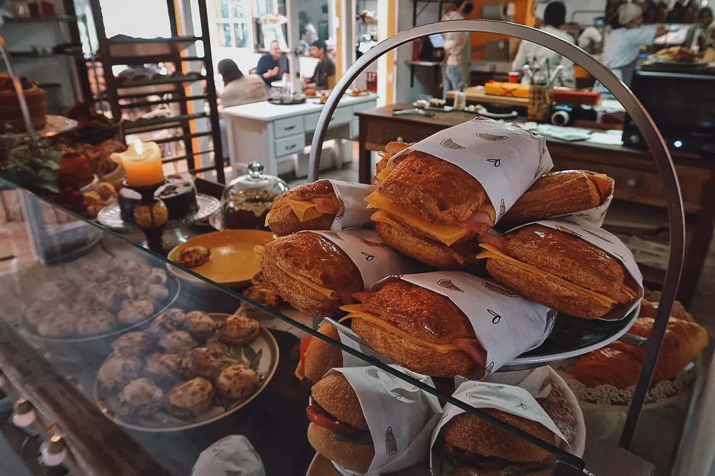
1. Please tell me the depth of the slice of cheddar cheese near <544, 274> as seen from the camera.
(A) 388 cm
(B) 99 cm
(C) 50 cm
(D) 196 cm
(C) 50 cm
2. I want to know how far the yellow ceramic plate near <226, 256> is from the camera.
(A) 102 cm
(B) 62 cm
(A) 102 cm
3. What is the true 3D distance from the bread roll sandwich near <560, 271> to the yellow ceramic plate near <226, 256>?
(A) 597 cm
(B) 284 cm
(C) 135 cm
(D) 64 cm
(D) 64 cm
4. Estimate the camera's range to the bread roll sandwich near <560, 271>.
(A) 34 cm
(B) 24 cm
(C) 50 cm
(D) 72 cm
(C) 50 cm
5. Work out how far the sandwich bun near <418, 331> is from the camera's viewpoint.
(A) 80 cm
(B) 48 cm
(B) 48 cm
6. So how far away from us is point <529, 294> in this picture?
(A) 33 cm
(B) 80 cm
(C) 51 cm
(C) 51 cm
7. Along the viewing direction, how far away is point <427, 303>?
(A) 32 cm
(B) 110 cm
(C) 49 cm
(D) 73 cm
(C) 49 cm
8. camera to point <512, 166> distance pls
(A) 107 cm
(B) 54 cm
(B) 54 cm
